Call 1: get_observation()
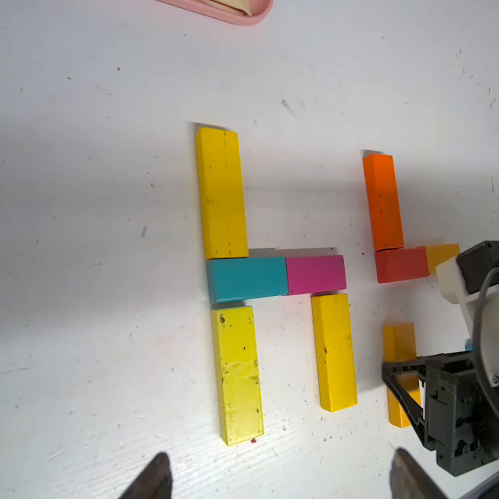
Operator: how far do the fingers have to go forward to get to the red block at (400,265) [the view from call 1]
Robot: 22.6 centimeters
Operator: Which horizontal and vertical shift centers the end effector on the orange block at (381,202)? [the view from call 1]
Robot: 10.1 centimeters right and 1.2 centimeters up
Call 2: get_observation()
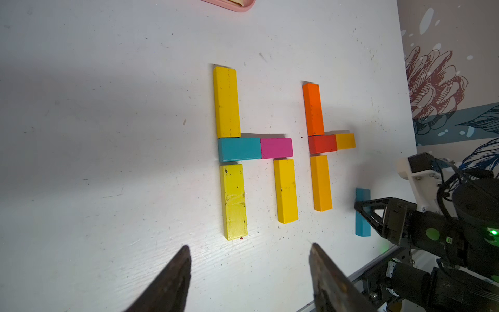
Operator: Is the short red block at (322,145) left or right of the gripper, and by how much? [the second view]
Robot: 13.4 centimeters right
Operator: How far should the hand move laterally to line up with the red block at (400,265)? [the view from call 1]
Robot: 12.0 centimeters right
